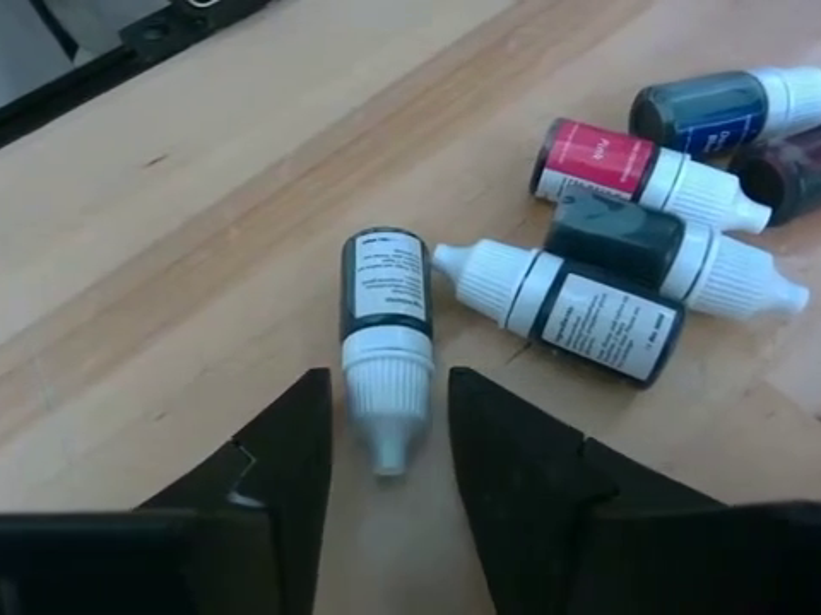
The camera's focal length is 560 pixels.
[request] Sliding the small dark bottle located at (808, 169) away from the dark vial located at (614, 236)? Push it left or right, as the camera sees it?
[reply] right
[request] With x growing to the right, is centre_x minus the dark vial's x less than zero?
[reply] yes
